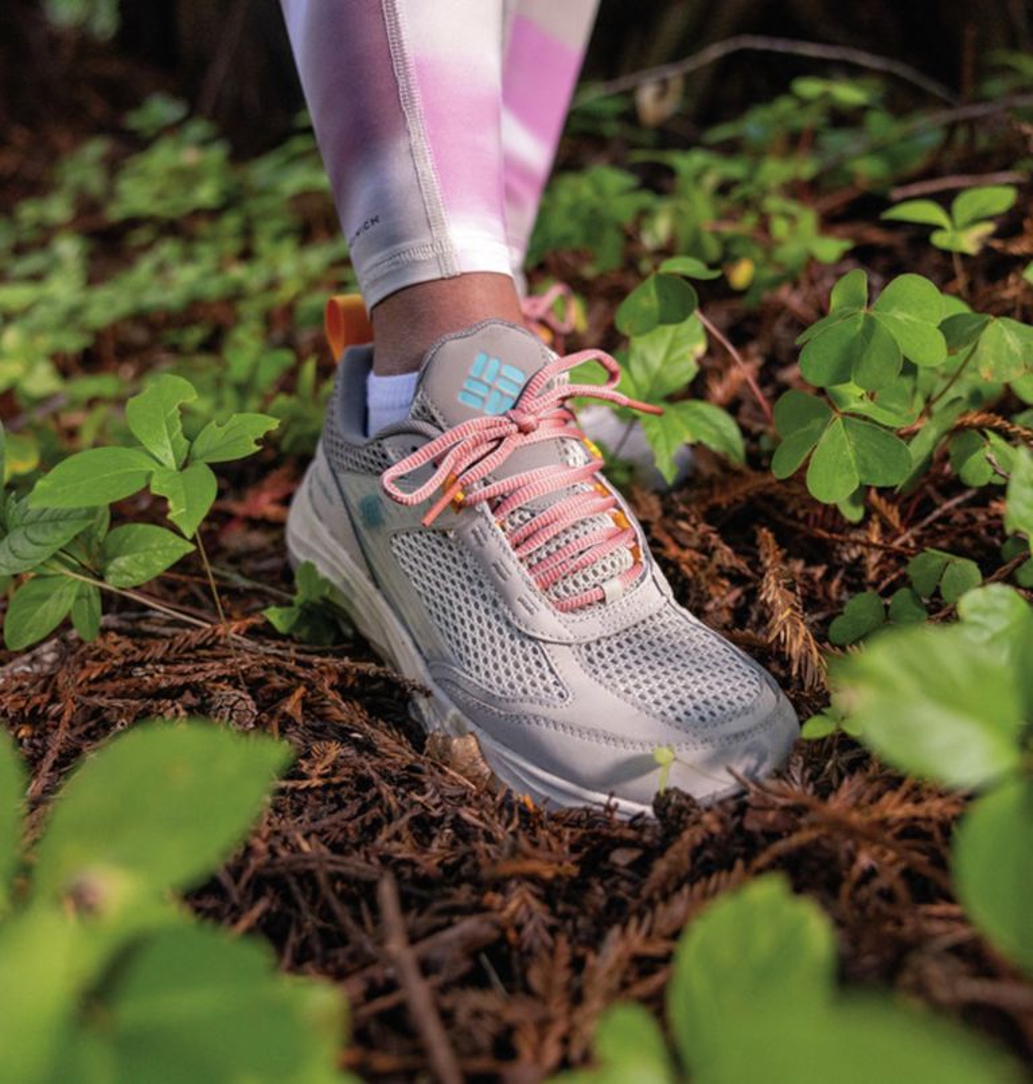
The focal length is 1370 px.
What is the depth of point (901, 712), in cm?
37.7
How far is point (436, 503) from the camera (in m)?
0.572
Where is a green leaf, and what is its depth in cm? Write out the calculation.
Location: (158, 806)
Edges: (36, 862), (287, 747)
Size in pixels = √((287 − 36)² + (862 − 747)²) = 276 px
Actual size ≈ 7.7 cm
Depth = focal length × actual size / size in pixels = 1370 × 7.7 / 276 = 38.2 cm
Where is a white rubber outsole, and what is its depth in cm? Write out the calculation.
Location: (416, 665)
Edges: (287, 519), (622, 814)
Size in pixels = √((622 − 287)² + (814 − 519)²) = 446 px
Actual size ≈ 20.0 cm
Depth = focal length × actual size / size in pixels = 1370 × 20.0 / 446 = 61.4 cm
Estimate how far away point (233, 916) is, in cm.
47.0
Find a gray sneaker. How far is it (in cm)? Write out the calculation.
Location: (525, 584)
Edges: (343, 358), (710, 798)
Size in pixels = √((710 − 343)² + (798 − 358)²) = 573 px
Actual size ≈ 23.7 cm
Depth = focal length × actual size / size in pixels = 1370 × 23.7 / 573 = 56.7 cm
